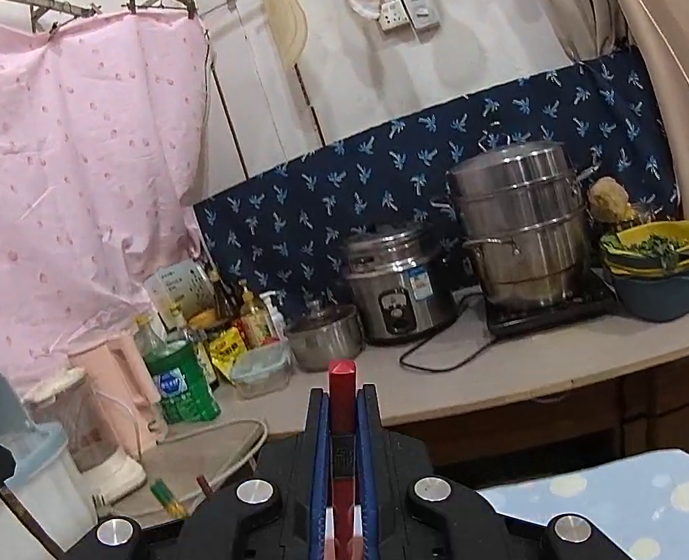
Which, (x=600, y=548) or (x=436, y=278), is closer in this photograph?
(x=600, y=548)

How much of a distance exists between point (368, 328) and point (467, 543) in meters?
1.036

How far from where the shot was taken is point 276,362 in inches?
39.91

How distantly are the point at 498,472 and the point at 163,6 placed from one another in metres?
1.699

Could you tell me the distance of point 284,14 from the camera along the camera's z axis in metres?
1.062

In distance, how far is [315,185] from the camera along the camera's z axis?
130.0 cm

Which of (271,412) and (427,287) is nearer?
(271,412)

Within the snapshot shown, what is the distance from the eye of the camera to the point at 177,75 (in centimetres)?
127.6

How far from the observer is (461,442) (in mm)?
830

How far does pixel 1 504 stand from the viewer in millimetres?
370

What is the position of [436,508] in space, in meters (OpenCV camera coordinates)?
(0.016, 0.039, 0.069)

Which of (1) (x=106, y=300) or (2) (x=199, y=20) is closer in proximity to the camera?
(1) (x=106, y=300)

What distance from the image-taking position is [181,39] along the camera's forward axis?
1.257 metres

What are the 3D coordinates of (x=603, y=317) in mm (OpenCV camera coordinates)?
(532, 74, 822)

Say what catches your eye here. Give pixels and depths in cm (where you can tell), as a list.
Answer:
- pink kettle (122, 385): 79.9 cm
- rice cooker (396, 280): 101.7 cm
- red chopstick (343, 502)
- back counter (560, 363): 71.3 cm
- steel steamer pot (520, 225): 82.7 cm

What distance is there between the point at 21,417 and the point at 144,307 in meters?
0.648

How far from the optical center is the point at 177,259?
137.3 cm

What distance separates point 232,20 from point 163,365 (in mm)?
1154
